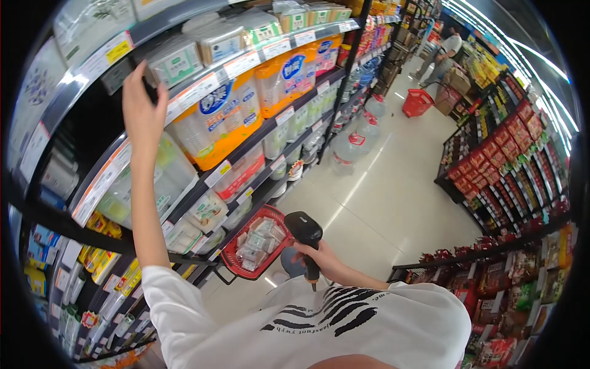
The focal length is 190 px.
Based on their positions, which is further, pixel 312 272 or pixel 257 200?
pixel 257 200

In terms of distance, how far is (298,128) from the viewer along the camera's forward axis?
952 mm

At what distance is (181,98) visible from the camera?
0.290 metres

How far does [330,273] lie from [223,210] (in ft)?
1.752

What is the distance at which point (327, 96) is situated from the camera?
977 millimetres

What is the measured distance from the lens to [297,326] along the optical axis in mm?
256

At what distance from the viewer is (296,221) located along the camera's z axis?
1.359 feet

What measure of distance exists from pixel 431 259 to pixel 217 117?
1449 mm

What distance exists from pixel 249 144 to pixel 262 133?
65 millimetres

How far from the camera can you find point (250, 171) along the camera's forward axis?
78.3 centimetres

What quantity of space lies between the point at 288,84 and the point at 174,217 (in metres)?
0.569

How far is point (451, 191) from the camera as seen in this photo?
1.665m

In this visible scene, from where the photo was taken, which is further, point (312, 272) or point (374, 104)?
point (374, 104)

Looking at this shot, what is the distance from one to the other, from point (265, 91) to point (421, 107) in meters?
2.539

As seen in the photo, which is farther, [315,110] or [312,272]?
[315,110]

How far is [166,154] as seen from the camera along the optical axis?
0.382 m

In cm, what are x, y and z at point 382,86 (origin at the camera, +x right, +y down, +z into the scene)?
(96.4, -104.3, 178.2)

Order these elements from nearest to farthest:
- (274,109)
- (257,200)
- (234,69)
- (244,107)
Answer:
1. (234,69)
2. (244,107)
3. (274,109)
4. (257,200)

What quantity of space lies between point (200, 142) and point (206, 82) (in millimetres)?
182

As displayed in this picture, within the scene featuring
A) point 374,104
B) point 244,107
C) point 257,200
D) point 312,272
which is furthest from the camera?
point 374,104

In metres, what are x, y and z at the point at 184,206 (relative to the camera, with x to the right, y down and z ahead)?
(-0.346, 0.084, 0.508)

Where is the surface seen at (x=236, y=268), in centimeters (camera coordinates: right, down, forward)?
(-36.3, 53.7, 100.9)

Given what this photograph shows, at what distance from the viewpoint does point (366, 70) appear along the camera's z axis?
4.172 ft
